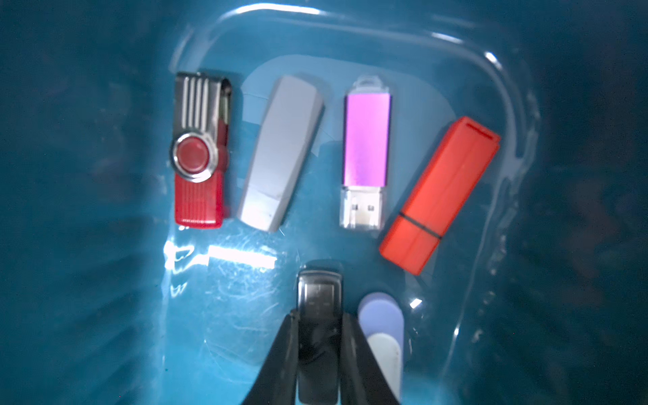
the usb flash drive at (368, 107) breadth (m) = 0.016
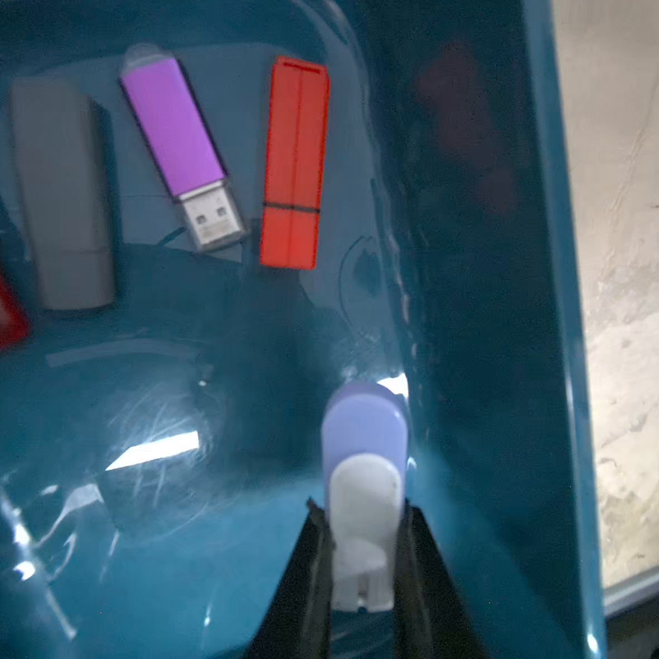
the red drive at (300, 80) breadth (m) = 0.016
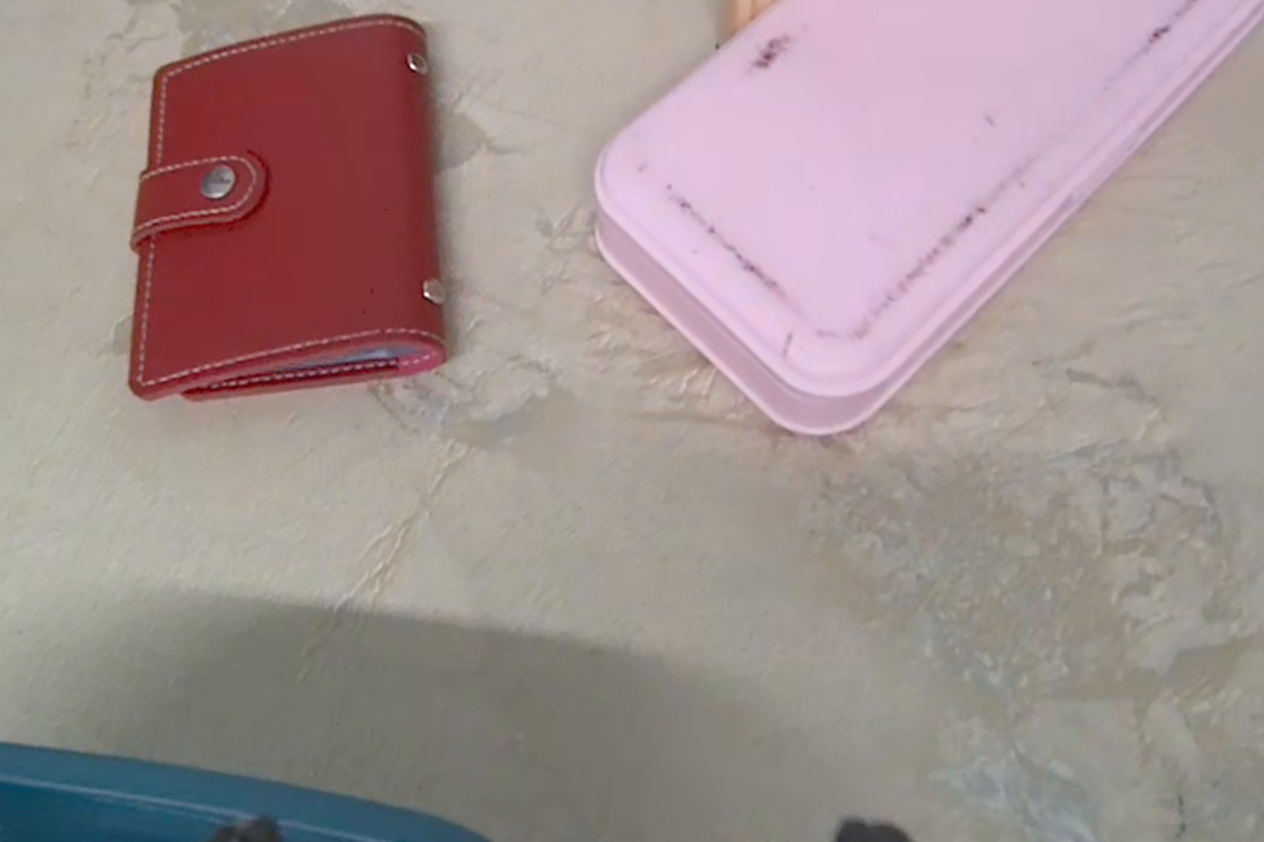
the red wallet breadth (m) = 0.081
